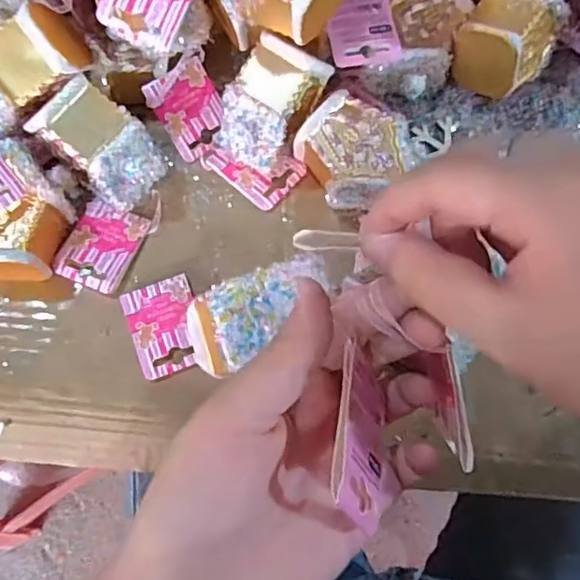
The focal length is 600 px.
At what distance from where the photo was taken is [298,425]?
226 millimetres

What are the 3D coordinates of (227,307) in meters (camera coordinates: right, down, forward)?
(-0.029, 0.008, 0.280)

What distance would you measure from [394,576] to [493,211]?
0.356 meters

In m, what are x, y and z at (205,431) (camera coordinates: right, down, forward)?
(-0.028, 0.046, 0.197)

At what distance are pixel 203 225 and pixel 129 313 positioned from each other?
0.258 ft

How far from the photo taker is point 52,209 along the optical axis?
37.8 cm

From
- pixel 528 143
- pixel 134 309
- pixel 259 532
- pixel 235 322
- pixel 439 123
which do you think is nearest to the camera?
pixel 528 143

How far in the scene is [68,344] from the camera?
0.389 meters

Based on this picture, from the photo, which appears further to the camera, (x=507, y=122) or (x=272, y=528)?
(x=507, y=122)

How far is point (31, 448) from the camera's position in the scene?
0.388 metres

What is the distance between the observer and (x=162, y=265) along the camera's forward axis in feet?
1.326

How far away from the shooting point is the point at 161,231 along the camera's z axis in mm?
412

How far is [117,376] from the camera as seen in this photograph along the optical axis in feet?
1.268

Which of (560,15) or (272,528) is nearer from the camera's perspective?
(272,528)

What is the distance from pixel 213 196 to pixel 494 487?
10.63 inches

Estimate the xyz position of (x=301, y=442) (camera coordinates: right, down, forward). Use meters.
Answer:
(0.004, 0.057, 0.226)

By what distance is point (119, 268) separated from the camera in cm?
40.0

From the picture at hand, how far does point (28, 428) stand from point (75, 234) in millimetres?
129

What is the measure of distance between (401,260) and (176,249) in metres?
0.232

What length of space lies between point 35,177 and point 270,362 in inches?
9.77

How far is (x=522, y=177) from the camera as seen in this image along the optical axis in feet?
0.560

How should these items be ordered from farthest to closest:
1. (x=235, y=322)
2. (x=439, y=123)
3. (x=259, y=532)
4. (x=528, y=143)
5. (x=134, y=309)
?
1. (x=439, y=123)
2. (x=134, y=309)
3. (x=235, y=322)
4. (x=259, y=532)
5. (x=528, y=143)

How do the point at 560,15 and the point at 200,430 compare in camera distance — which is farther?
the point at 560,15
